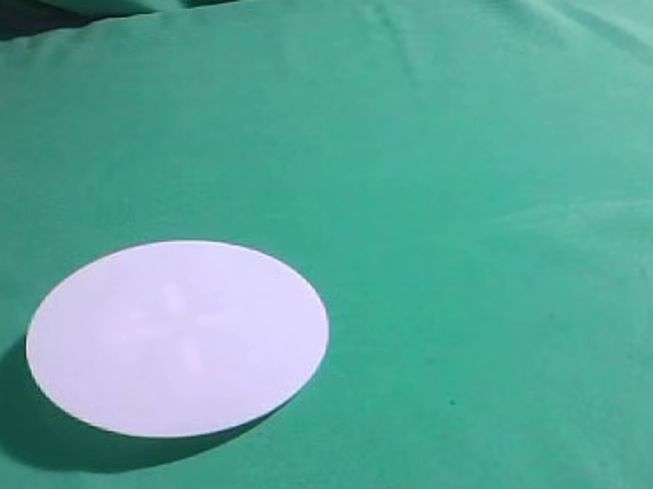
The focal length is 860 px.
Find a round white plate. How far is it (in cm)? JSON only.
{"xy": [179, 337], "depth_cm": 34.9}
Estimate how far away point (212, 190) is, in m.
0.452
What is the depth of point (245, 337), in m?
0.348
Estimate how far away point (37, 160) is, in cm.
49.4
